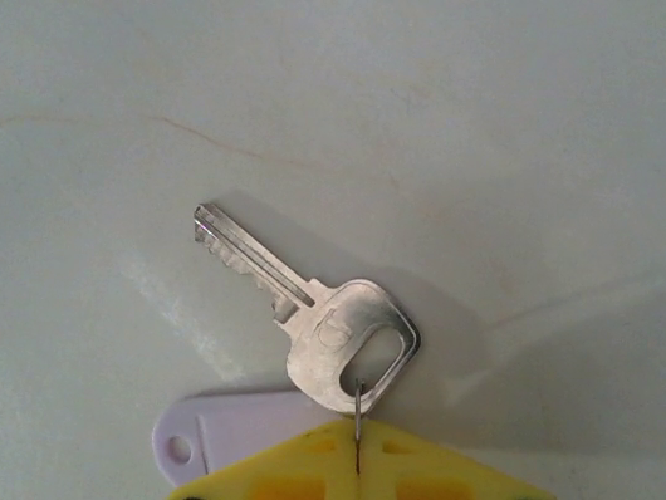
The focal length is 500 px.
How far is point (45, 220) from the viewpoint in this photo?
11.5cm

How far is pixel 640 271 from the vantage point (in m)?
0.084

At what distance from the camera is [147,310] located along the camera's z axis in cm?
10.9

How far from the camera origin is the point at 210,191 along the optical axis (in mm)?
104

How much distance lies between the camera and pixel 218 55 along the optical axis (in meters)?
0.103

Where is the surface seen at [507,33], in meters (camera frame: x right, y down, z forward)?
(0.031, -0.039, 0.089)

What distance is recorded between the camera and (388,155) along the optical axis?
95 mm

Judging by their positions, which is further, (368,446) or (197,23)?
(197,23)

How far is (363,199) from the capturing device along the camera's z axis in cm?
9.6

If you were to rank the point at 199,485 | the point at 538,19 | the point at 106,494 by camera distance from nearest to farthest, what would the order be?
the point at 199,485 < the point at 538,19 < the point at 106,494

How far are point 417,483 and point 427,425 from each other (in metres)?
0.026

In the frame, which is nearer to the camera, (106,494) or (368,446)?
(368,446)

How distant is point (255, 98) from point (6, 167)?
63 mm

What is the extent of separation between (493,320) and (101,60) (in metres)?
0.099

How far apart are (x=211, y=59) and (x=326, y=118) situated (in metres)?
0.028

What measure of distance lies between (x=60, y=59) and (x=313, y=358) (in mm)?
86

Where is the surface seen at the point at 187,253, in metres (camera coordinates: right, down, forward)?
(-0.031, 0.001, 0.106)

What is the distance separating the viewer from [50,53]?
0.113 meters

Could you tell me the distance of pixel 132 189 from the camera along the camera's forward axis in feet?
0.357

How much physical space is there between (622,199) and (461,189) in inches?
1.10

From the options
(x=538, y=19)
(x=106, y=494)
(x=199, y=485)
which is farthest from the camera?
(x=106, y=494)

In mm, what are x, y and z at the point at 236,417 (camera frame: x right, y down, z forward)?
(-20, 36, 104)

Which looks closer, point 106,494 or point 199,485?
point 199,485
